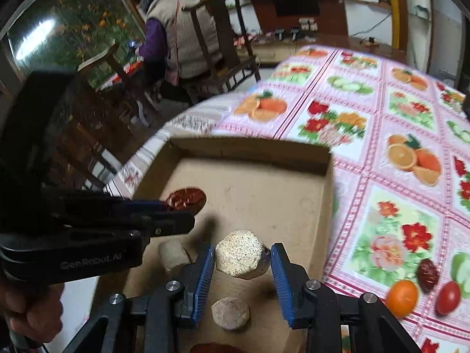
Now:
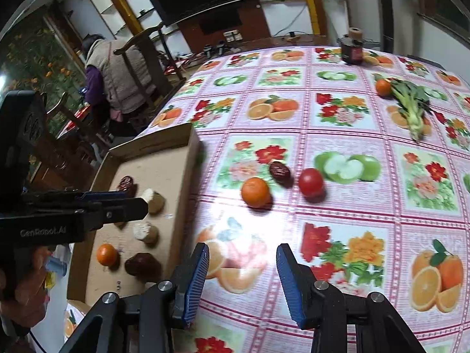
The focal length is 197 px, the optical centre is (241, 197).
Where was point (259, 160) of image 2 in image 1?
[405, 242]
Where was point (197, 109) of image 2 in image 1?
[311, 113]
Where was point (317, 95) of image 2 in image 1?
[454, 159]
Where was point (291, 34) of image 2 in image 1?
[370, 39]
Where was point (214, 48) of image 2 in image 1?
[287, 32]
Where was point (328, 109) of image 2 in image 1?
[464, 186]
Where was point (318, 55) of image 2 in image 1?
[441, 94]
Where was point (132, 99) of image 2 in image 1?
[194, 64]
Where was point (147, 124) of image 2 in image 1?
[205, 95]
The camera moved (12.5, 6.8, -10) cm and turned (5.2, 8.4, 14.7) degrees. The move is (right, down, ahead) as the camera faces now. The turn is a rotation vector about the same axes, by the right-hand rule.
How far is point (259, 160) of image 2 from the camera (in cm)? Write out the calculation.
Match in image 1: (405, 242)
Lens distortion: too large to triangulate
Depth by eye ≈ 26.1 cm
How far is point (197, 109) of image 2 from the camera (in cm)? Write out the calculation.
Match in image 1: (311, 113)
Lens distortion: too large to triangulate
Depth by eye ≈ 37.9 cm
